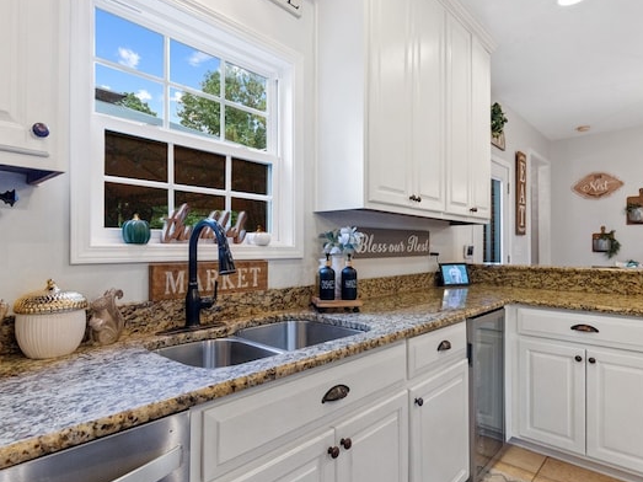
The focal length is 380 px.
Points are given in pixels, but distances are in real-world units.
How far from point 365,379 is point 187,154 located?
1.14m

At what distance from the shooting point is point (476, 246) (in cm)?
352

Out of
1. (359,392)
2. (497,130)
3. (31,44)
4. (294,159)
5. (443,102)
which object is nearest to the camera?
(31,44)

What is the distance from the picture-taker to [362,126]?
1784 mm

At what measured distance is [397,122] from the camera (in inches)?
77.8

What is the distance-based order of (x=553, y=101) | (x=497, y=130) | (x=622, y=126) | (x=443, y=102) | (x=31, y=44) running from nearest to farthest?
1. (x=31, y=44)
2. (x=443, y=102)
3. (x=497, y=130)
4. (x=553, y=101)
5. (x=622, y=126)

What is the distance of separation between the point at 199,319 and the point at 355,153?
1019 millimetres

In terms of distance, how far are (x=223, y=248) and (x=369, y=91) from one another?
3.52 feet

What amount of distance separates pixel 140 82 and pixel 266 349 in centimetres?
113

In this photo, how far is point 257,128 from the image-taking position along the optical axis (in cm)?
189

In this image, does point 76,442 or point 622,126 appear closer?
point 76,442

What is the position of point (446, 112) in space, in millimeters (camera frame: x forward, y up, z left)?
(2342, 791, -773)

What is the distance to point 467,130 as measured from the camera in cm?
254

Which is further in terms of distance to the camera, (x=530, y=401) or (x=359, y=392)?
(x=530, y=401)

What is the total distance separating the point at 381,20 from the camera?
6.14 ft

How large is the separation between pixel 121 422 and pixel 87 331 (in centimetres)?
61

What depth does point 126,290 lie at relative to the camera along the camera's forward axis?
1.30 m

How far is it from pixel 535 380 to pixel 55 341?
2302 millimetres

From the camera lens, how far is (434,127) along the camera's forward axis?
2.24m

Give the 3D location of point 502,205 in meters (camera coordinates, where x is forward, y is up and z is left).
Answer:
(4.07, 0.38, -1.94)

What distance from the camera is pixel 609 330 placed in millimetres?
1922

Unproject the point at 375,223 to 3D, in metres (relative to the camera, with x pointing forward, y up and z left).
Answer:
(2.32, 0.11, -0.33)

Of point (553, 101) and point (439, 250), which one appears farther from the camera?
point (553, 101)
